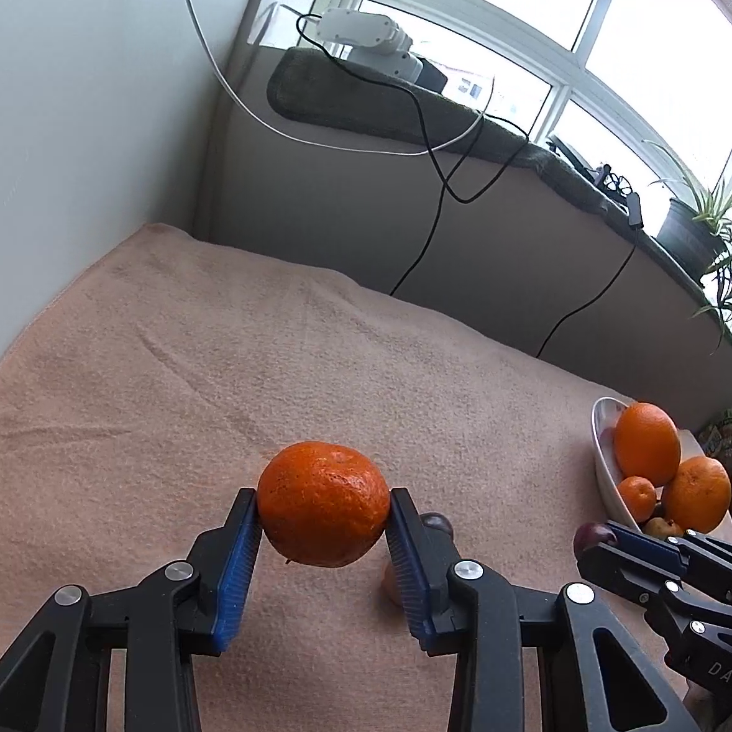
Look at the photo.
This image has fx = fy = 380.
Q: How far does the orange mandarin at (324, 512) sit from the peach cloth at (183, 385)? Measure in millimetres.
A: That's roughly 125 mm.
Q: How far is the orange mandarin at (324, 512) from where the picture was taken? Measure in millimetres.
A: Its depth is about 98 mm.
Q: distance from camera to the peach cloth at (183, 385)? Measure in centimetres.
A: I'd say 19.2 cm.
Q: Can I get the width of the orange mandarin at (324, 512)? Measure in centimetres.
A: About 3.9 cm, judging by the image.
